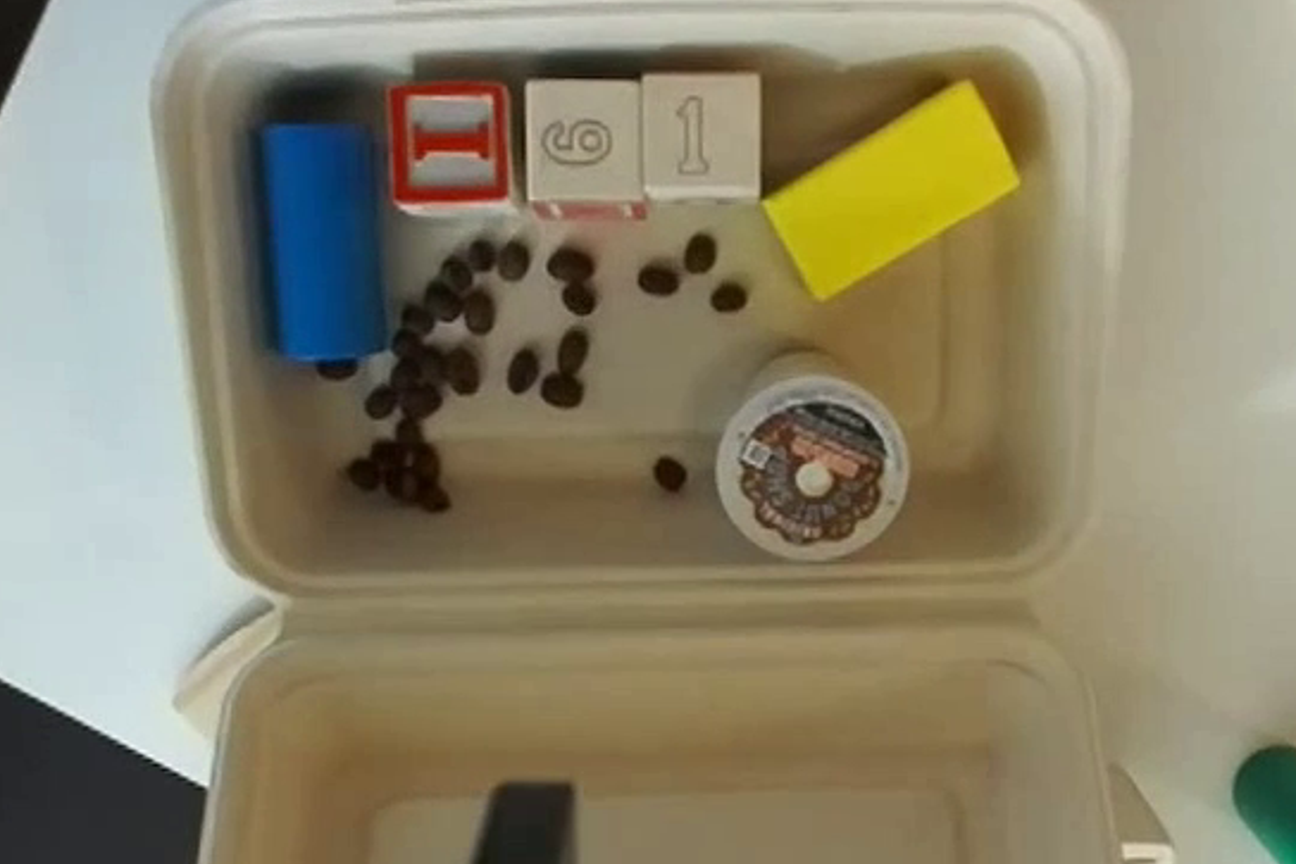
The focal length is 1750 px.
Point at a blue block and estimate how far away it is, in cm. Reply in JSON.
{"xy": [310, 155], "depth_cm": 45.1}
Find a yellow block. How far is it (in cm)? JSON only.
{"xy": [925, 172], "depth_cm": 44.7}
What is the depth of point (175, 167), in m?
0.436
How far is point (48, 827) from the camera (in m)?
0.804
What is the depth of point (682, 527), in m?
0.496
